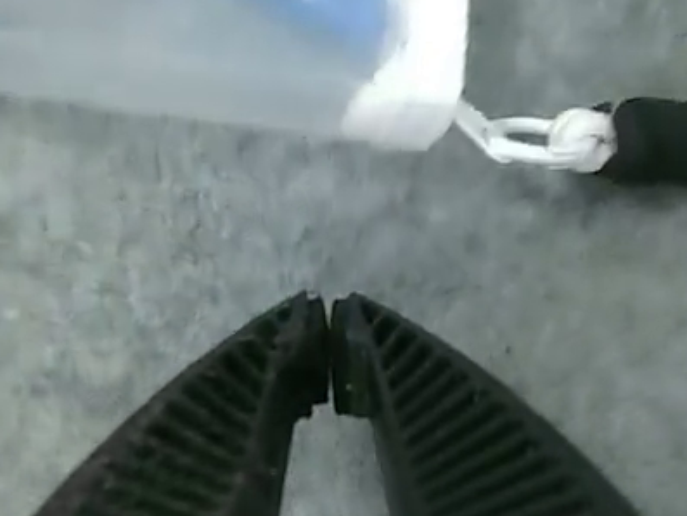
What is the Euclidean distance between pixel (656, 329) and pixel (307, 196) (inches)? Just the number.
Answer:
2.9
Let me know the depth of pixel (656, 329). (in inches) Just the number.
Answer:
6.0
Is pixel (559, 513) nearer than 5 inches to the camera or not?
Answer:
yep
